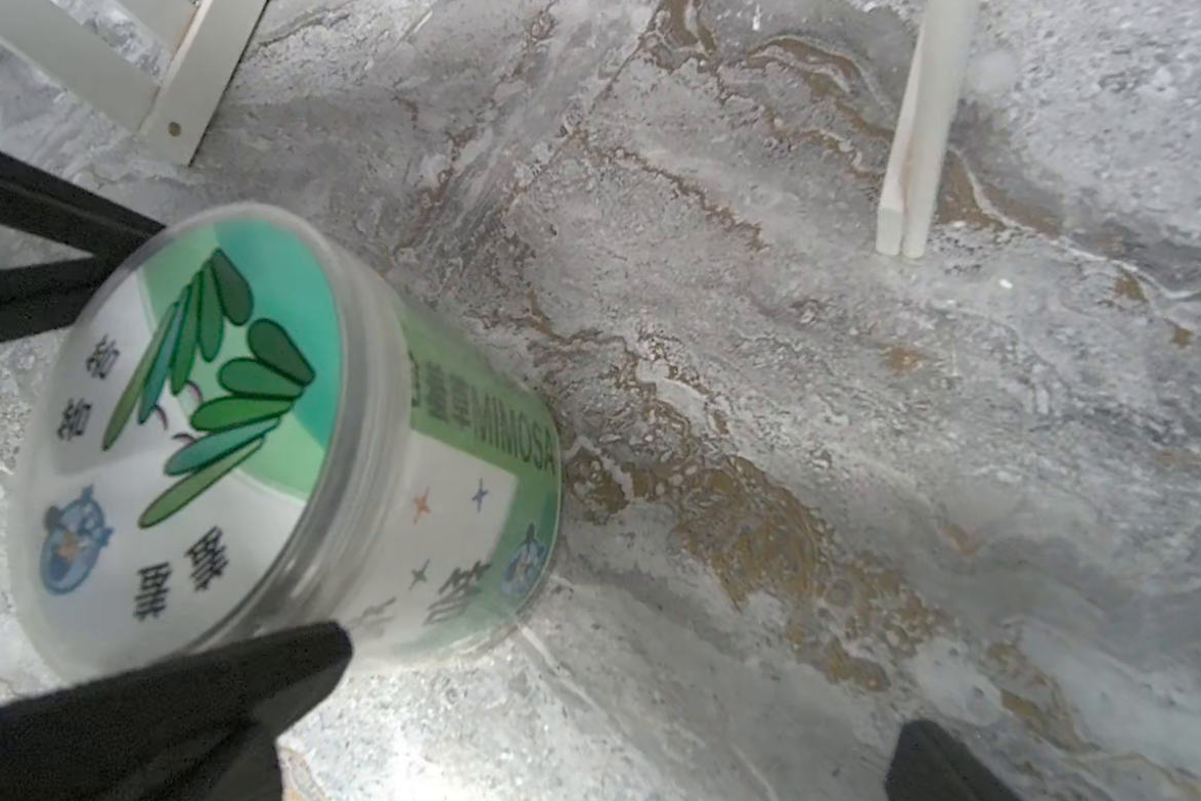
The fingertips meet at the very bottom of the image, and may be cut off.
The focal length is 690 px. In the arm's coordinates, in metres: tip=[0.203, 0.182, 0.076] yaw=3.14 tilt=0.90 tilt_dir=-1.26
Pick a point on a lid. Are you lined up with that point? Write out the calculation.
Lid: at (169, 465)
Going straight down, the gripper lands at: (707, 729)
Error right in the image ≈ -0.065 m
Error up in the image ≈ 0.039 m
Image right, in the arm's axes = (cos(yaw), sin(yaw)) = (cos(3.14), sin(3.14)) = (-1.000, 0.002)
Image up, in the arm's axes = (-sin(yaw), cos(yaw)) = (-0.002, -1.000)
Move = error right × image right + error up × image up = -0.065 × (-1.000, 0.002) + 0.039 × (-0.002, -1.000) = (0.065, -0.039) m
Goal = tip + move = (0.203, 0.182) + (0.065, -0.039) = (0.268, 0.143) m
Distance to move = √(0.065² + (-0.039)²) = 0.076 m
Lined up (within 0.02 m)? 0.076 ≥ 0.02, so no
